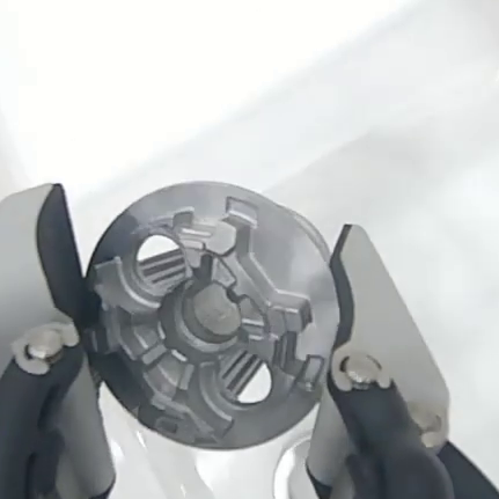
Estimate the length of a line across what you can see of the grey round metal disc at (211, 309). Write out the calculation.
Real size ~ 5.8 cm
Edges: (211, 182), (211, 449)
Apparent size = 449 - 182 = 267 px
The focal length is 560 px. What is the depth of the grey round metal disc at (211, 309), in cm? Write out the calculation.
Depth = focal length * real size / apparent size = 560 * 5.8 / 267 = 12.2 cm
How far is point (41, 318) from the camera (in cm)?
10.9
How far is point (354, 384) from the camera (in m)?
0.09
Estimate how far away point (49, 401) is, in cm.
9.5
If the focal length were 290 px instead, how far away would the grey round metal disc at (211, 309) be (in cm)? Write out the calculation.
Depth = focal length * real size / apparent size = 290 * 5.8 / 267 = 6.3 cm
